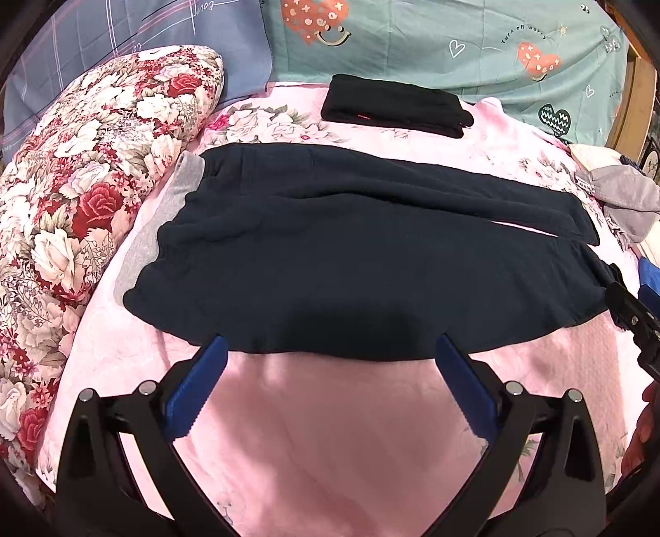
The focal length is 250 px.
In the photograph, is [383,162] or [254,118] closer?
[383,162]

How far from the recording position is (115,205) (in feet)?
0.72

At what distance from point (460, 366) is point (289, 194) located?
220mm

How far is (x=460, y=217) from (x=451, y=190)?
0.04m

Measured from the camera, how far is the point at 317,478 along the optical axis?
117 millimetres

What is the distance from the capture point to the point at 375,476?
0.12 meters

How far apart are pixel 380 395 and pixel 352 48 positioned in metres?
0.64

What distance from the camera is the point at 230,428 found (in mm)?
135

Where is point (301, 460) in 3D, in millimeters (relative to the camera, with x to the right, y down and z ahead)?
(-17, 123, 125)

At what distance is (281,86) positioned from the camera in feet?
1.48

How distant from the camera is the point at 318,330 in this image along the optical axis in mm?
182

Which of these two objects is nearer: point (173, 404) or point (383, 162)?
point (173, 404)

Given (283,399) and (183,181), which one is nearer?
(283,399)

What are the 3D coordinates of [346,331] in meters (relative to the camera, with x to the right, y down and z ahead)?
(0.013, 0.049, 0.182)

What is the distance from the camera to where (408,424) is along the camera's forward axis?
140 mm

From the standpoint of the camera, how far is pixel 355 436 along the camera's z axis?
0.449 ft

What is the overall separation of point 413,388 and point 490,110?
59.0 centimetres

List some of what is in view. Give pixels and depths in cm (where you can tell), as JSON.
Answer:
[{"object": "grey cloth", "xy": [149, 237], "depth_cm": 21.5}, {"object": "floral pillow", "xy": [83, 198]}]
